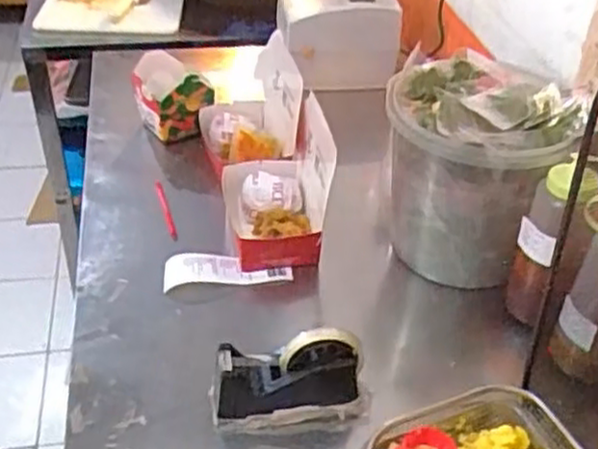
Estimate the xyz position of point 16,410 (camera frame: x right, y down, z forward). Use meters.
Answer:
(-0.684, 0.452, 1.836)

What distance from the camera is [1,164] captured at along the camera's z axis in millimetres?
2470

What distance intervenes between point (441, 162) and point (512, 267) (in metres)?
0.166

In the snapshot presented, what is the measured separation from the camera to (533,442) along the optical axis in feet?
2.521

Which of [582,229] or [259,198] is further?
[259,198]

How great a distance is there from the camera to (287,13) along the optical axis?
141.1 cm

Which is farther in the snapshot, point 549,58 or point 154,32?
point 154,32

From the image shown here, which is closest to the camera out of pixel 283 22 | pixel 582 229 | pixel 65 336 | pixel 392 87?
pixel 582 229

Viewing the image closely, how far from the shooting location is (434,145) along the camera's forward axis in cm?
86.4

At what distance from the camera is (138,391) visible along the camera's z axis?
0.848 metres

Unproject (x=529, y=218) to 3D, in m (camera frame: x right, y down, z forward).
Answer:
(0.268, -0.007, 0.853)

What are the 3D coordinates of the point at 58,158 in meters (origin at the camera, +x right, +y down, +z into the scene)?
(-0.533, -0.146, 1.674)

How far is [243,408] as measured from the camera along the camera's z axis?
0.808 metres

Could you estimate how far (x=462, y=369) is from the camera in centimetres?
97.8

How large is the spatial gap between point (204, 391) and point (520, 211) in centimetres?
42.3

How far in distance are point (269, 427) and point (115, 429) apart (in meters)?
0.164

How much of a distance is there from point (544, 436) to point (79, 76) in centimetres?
130.6

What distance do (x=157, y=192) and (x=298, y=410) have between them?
46.4 centimetres

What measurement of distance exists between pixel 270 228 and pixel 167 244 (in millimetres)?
148

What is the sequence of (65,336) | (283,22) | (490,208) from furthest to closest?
(65,336), (283,22), (490,208)

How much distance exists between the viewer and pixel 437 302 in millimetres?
1022

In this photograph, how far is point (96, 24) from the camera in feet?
5.215

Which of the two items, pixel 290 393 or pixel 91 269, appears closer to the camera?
pixel 290 393
